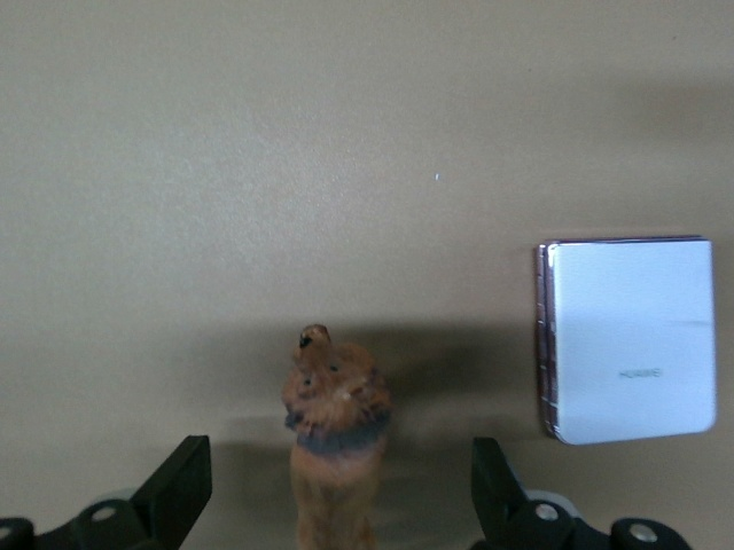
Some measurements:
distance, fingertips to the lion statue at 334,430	0.039 metres
